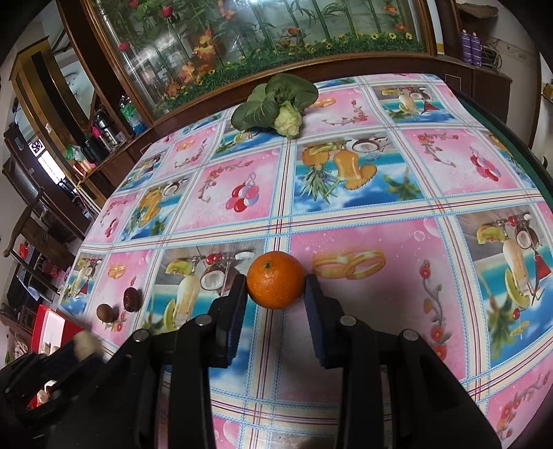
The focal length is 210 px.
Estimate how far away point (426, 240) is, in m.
0.130
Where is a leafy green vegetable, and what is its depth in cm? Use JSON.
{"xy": [277, 103], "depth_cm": 25.7}
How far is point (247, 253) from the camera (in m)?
0.177
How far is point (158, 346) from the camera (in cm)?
6.4
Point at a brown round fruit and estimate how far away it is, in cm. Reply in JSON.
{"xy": [131, 296], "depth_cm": 17.5}
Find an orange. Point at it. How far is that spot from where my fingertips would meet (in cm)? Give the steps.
Where the fingertips would meet: at (276, 286), depth ≈ 12.9 cm
Orange: at (275, 279), depth ≈ 10.6 cm
Forward = object depth - fingertip depth = 10.6 - 12.9 = -2.3 cm
Right of the fingertips ≈ 0.0 cm
Down from the fingertips ≈ -1.0 cm
Total distance = √(forward² + right² + down²) = √((-2.3)² + 0.0² + (-1.0)²) = 2.5 cm
